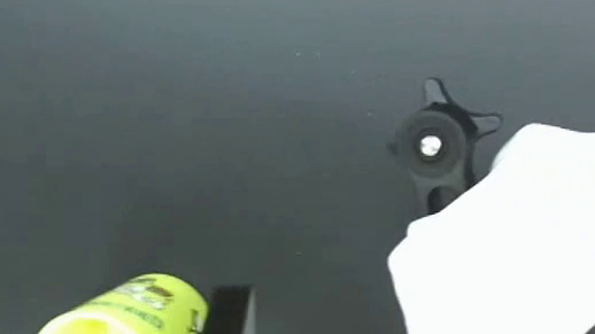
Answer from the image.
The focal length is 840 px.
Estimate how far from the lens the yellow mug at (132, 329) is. approx. 19.7 inches
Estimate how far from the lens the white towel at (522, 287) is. approx. 11.8 inches
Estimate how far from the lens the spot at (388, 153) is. approx. 21.2 inches
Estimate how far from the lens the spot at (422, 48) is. approx. 20.5 inches
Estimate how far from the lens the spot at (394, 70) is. approx. 20.8 inches
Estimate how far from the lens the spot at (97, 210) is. approx. 23.9 inches
